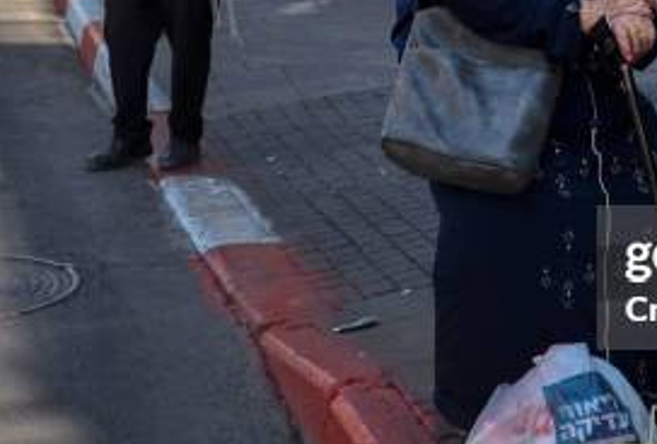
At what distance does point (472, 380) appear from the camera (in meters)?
4.55

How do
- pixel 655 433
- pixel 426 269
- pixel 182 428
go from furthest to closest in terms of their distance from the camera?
pixel 426 269
pixel 182 428
pixel 655 433

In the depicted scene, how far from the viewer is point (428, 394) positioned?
5.13 meters

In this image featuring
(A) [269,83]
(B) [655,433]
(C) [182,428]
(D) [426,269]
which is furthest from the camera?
(A) [269,83]

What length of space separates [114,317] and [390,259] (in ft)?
3.20

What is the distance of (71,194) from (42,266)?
1.11 m

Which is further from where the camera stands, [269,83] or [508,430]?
[269,83]

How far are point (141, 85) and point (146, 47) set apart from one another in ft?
0.57

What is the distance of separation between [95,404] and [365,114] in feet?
11.7

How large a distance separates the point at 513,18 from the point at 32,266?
10.7 feet

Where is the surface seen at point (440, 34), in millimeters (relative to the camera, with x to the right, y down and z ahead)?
(263, -439, 4341)

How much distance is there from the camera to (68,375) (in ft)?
19.3

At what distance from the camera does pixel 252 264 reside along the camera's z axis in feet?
22.1

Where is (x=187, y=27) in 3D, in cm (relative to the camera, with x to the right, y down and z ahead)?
(-62, -85, 812)

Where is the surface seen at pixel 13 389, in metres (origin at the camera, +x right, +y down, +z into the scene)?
(-0.95, 0.51, 5.77)

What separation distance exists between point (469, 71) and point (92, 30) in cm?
724

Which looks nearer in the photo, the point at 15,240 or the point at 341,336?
the point at 341,336

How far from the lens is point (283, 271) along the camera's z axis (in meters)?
6.65

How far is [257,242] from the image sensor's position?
7011 mm

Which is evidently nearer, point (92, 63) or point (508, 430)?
point (508, 430)

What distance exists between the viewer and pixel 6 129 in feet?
30.8

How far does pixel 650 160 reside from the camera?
14.0 feet

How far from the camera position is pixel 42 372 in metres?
5.90
